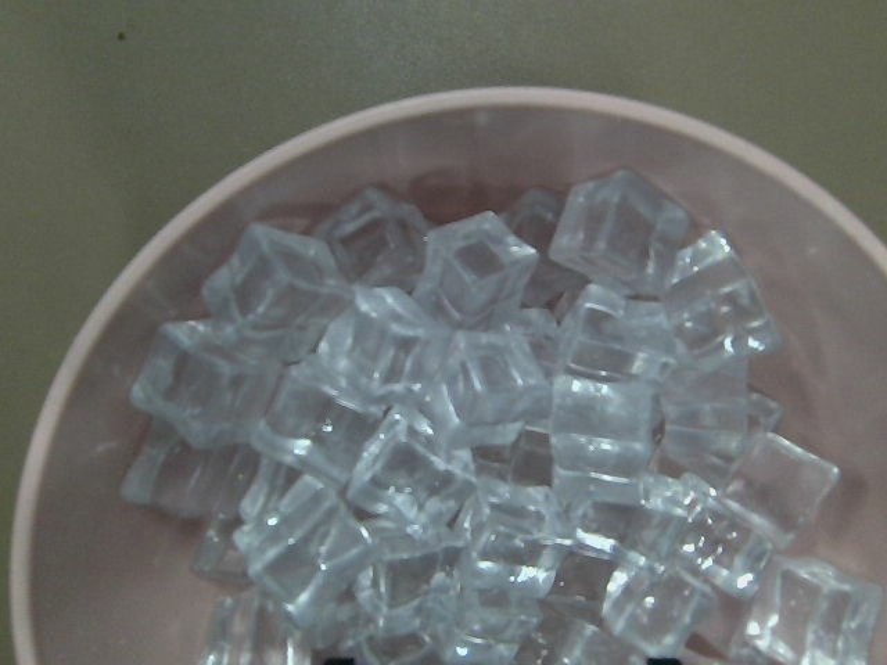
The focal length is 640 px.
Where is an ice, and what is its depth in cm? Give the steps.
Position in the image: (279, 290)
Endpoints: (237, 344), (317, 240)
Size in pixels = √((317 − 237)² + (344 − 240)²) = 131 px
Physical size ≈ 3.0 cm
Distance = focal length × physical size / size in pixels = 640 × 3.0 / 131 = 14.7 cm
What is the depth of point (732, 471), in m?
0.168
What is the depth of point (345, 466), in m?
0.156
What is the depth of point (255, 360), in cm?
15.0
